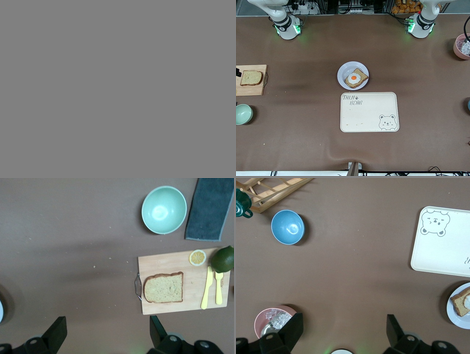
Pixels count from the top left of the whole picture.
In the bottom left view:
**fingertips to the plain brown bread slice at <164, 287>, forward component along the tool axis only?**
0.359 m

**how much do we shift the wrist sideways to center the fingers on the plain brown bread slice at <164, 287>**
Right: 0.188 m

